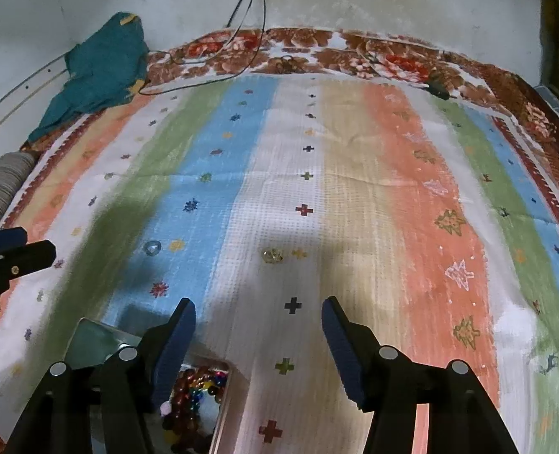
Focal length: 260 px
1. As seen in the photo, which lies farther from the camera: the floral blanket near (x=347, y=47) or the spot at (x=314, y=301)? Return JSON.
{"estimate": "floral blanket near (x=347, y=47)"}
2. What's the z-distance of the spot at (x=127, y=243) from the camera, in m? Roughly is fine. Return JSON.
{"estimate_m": 0.29}
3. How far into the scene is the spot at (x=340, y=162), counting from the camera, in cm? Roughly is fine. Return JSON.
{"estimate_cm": 35}
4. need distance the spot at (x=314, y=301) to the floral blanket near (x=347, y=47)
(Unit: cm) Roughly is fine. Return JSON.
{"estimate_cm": 79}
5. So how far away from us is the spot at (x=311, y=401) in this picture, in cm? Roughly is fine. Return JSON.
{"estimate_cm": 17}
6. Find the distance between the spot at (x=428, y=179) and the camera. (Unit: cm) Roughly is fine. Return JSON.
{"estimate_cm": 33}
